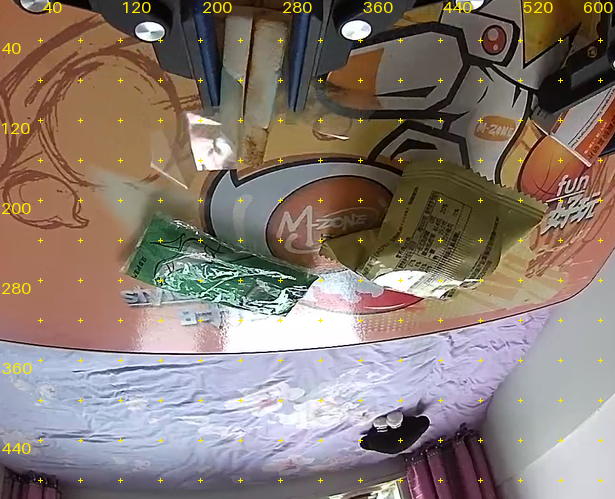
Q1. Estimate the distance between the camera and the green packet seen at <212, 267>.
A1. The depth is 17.1 cm.

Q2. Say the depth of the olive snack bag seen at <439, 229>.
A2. Roughly 13.3 cm.

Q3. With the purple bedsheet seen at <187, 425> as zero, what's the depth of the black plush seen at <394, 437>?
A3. Just about 16.7 cm.

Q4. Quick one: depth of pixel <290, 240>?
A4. About 17.8 cm.

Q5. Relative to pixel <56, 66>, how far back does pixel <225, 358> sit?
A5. 62.6 cm more distance.

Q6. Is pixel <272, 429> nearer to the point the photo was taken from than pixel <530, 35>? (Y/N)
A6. N.

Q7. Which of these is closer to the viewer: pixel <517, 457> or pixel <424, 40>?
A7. That would be pixel <424, 40>.

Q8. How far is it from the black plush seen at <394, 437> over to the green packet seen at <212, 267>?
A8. About 115.8 cm apart.

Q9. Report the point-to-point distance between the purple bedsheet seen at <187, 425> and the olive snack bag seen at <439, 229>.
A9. About 101.3 cm apart.

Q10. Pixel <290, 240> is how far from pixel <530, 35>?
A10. Just about 14.5 cm.

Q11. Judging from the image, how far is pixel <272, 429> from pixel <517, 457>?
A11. It's about 85.8 cm.

